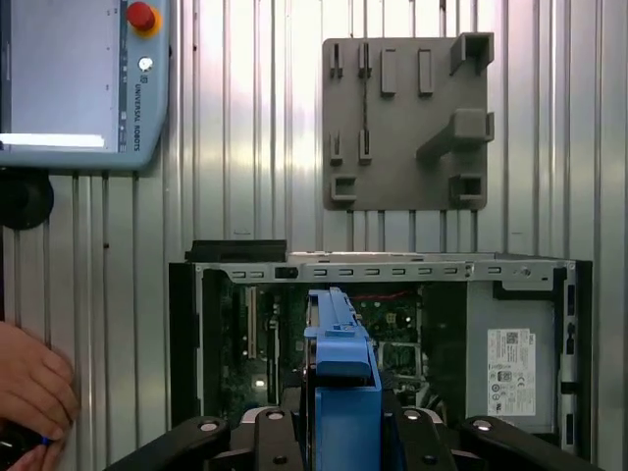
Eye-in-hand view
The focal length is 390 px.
1. Give me the depth of the spot at (516, 324). (in cm) Leave out the unit.
34.3
2. Give me the depth of the pendant screen near (58, 68). (in cm) Leave out the unit.
47.0
3. Give me the depth of the spot at (387, 181). (in cm) Leave out the unit.
49.4
4. Give me the depth of the spot at (132, 39). (in cm) Leave out the unit.
46.2
5. Give me the depth of the spot at (30, 188). (in cm) Leave out the unit.
50.0
6. Give me the depth of the spot at (392, 339). (in cm) Leave out the unit.
48.7
7. What's the distance from my viewpoint to the spot at (66, 62) in cm? Leave out the unit.
46.9
